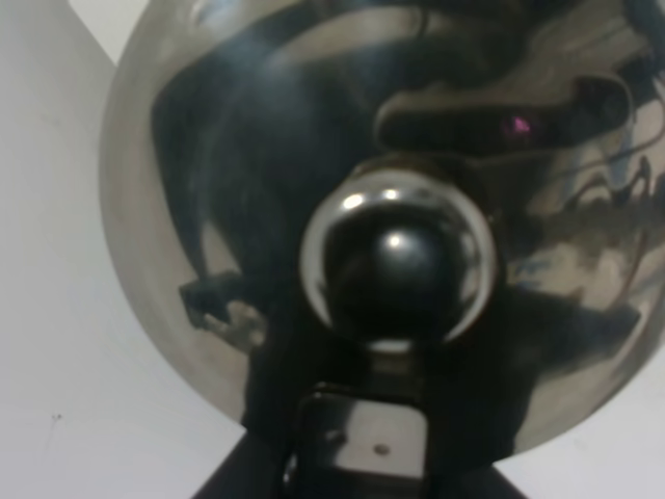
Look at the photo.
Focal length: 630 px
Operator: I'd like the distance from the camera to pixel <98, 25>.
A. 22 inches
B. 12 inches
Robot: B.
Operator: I'd like the distance from the camera to pixel <52, 384>.
A. 5 inches
B. 8 inches
C. 11 inches
D. 17 inches
Robot: C.
Operator: I'd like the distance from the camera to pixel <116, 333>.
A. 116 inches
B. 26 inches
C. 12 inches
D. 55 inches
Robot: C.
Operator: I'd like the distance from the camera to pixel <122, 410>.
A. 60 inches
B. 12 inches
C. 21 inches
D. 35 inches
Robot: B.
